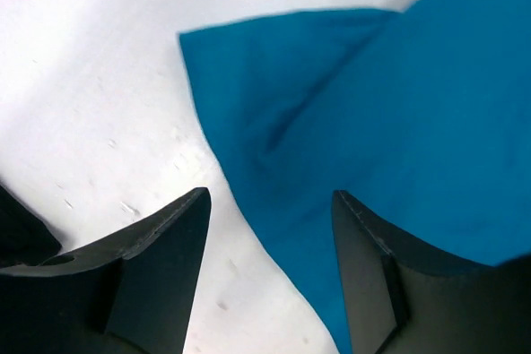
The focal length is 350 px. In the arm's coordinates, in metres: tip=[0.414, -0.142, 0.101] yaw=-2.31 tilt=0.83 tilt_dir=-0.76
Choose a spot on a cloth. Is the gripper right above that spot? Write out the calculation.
Cloth: pixel (431, 110)
Spot straight below the gripper: (272, 178)
Offset right in the image ~ 0.099 m
Offset up in the image ~ 0.044 m
Image right, in the arm's axes = (cos(yaw), sin(yaw)) = (cos(-2.31), sin(-2.31)) = (-0.674, -0.739)
Image up, in the arm's axes = (-sin(yaw), cos(yaw)) = (0.739, -0.674)
Move = offset right * image right + offset up * image up = 0.099 * (-0.674, -0.739) + 0.044 * (0.739, -0.674) = (-0.034, -0.103) m
Target = tip + move = (0.414, -0.142) + (-0.034, -0.103) = (0.380, -0.245) m
Length of the move = sqrt((-0.034)**2 + (-0.103)**2) = 0.108 m
Lined up (within 0.02 m)? 0.108 >= 0.02, so no
